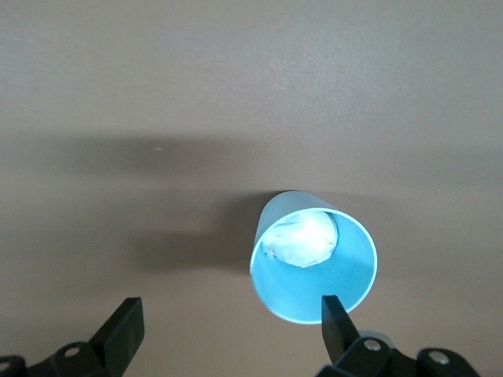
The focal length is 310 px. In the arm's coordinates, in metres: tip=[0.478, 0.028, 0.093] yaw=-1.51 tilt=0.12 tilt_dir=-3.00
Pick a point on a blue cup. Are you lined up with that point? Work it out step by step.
Blue cup: at (291, 290)
Going straight down, the gripper lands at: (238, 231)
Error right in the picture ≈ 0.038 m
Error up in the picture ≈ -0.021 m
Picture right, in the arm's axes = (cos(yaw), sin(yaw)) = (cos(-1.51), sin(-1.51)) = (0.061, -0.998)
Picture up, in the arm's axes = (-sin(yaw), cos(yaw)) = (0.998, 0.061)
Move = error right · picture right + error up · picture up = 0.038 · (0.061, -0.998) + (-0.021) · (0.998, 0.061) = (-0.019, -0.039) m
New position = tip + move = (0.478, 0.028) + (-0.019, -0.039) = (0.459, -0.011) m
Length of the move = √((-0.019)² + (-0.039)²) = 0.043 m
Lined up (within 0.02 m)? 0.043 ≥ 0.02, so no
